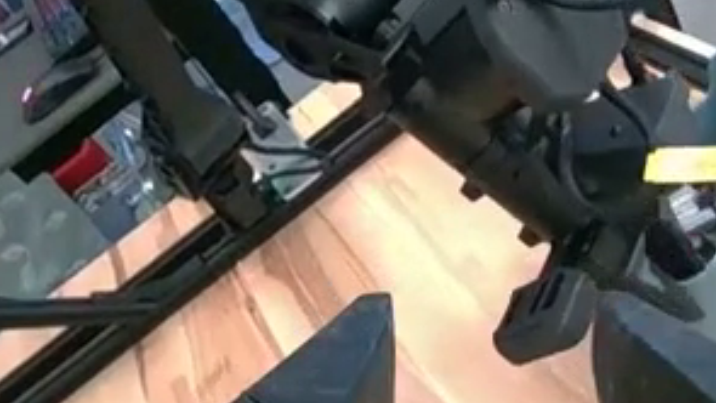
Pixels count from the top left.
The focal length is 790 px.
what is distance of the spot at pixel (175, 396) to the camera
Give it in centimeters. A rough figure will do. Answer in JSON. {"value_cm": 71}
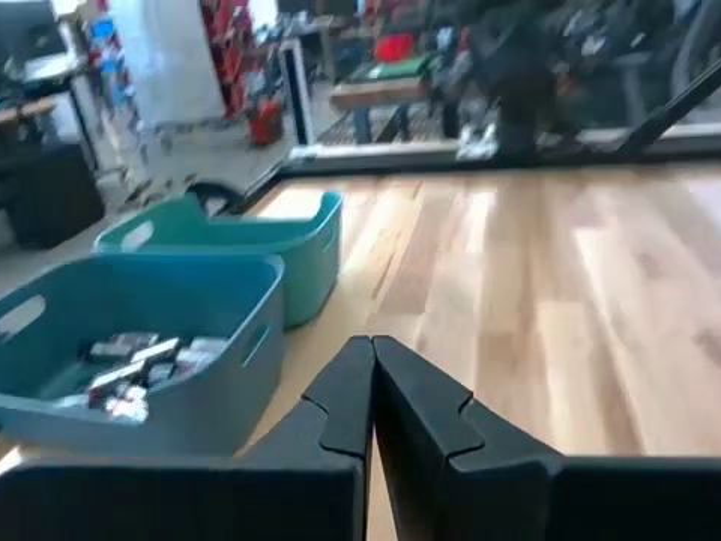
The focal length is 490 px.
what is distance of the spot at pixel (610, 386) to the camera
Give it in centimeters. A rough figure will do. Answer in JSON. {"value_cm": 31}
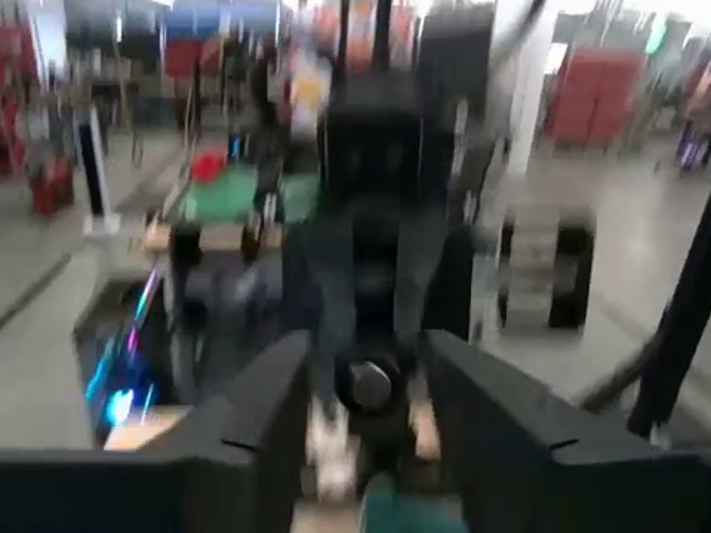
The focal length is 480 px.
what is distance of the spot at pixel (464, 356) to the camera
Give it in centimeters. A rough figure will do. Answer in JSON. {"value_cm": 9}
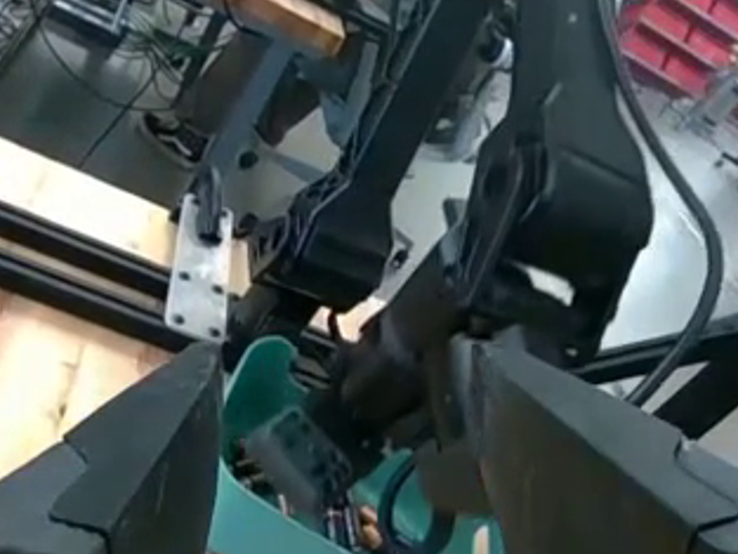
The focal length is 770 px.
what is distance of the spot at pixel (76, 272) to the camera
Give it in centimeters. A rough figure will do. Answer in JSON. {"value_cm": 58}
